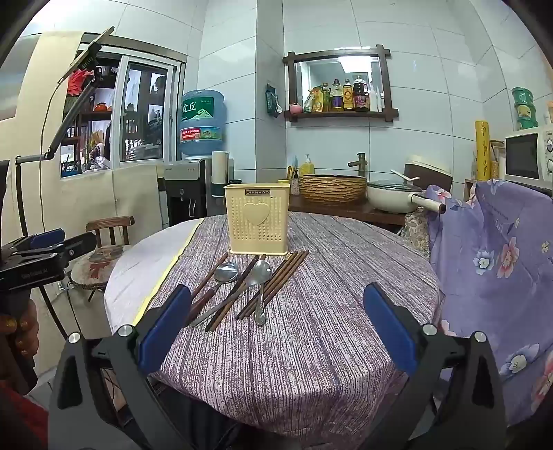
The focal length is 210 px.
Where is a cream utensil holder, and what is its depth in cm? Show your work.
Location: (258, 219)
Edges: (227, 219), (287, 219)
Size in pixels = 287 - 227 = 60 px
Real size ≈ 13.0 cm
Depth = focal length · real size / size in pixels = 210 · 13.0 / 60 = 45.5 cm
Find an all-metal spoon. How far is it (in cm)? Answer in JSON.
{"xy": [261, 277], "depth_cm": 36.0}
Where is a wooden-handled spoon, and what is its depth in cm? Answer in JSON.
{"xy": [225, 273], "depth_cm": 35.8}
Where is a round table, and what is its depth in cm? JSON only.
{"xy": [311, 346], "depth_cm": 21.5}
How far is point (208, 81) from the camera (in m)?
1.15
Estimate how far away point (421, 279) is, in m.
0.33
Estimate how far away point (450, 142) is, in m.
0.93
